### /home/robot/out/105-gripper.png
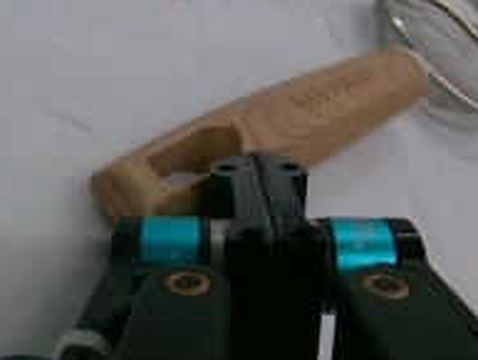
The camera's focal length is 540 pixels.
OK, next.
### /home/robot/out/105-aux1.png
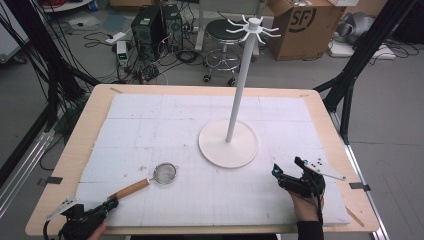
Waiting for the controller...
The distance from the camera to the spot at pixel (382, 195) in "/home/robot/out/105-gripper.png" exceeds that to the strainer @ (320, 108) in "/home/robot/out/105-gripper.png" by 3.0cm.
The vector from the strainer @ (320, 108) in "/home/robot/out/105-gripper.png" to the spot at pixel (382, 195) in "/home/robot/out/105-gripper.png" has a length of 4.3cm.
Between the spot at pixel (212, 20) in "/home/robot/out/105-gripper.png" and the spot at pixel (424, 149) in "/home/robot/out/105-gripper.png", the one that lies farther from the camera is the spot at pixel (424, 149) in "/home/robot/out/105-gripper.png".
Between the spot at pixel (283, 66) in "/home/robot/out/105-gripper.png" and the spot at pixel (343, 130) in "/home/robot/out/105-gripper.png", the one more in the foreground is the spot at pixel (343, 130) in "/home/robot/out/105-gripper.png".
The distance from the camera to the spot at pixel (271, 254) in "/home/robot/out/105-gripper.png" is 7.7cm.
